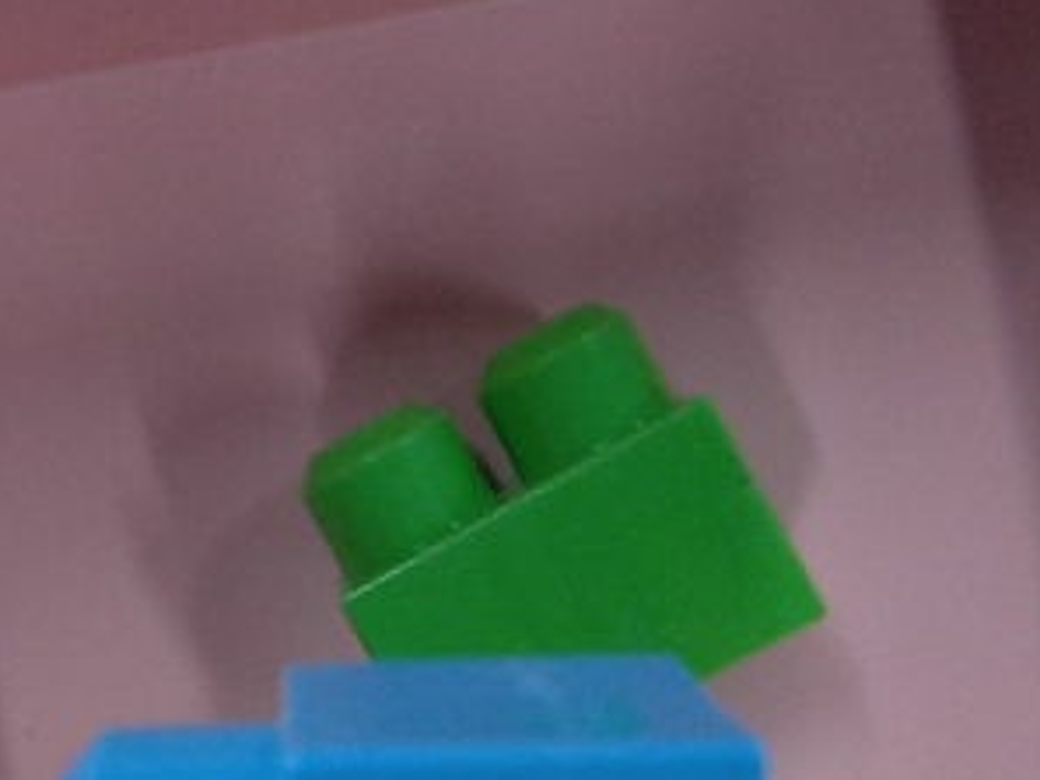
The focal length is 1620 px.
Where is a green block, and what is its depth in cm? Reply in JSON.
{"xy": [635, 540], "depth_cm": 24.2}
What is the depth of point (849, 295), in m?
0.27
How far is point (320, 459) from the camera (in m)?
0.26
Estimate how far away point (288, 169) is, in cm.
27.4
